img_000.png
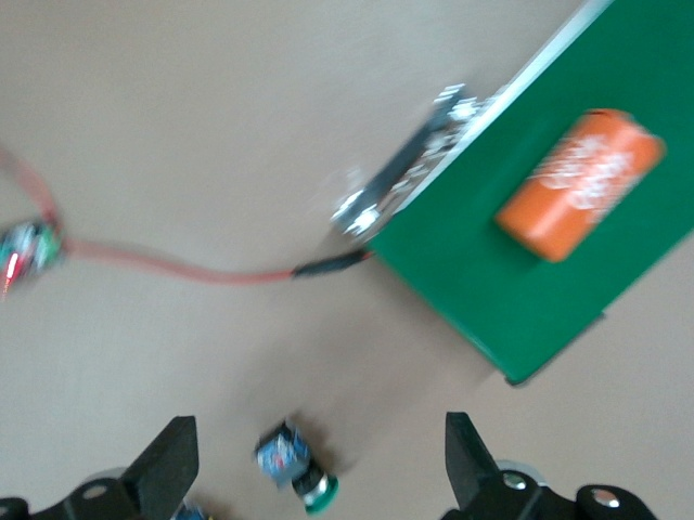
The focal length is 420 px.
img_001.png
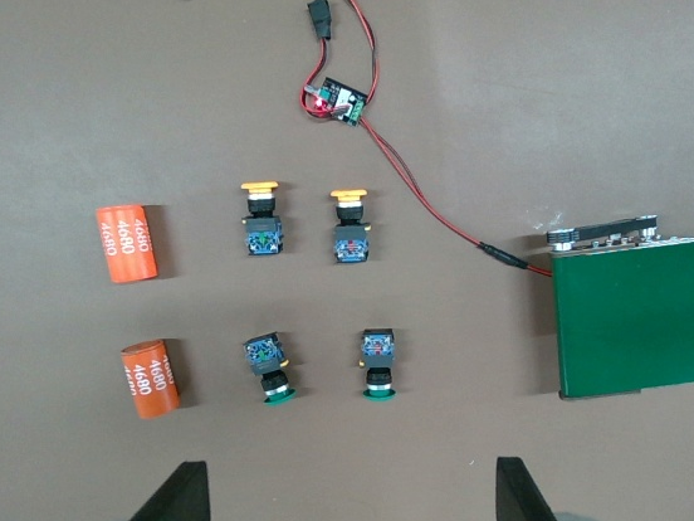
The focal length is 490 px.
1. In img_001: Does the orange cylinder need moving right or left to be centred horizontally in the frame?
Right.
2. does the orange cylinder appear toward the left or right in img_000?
Right.
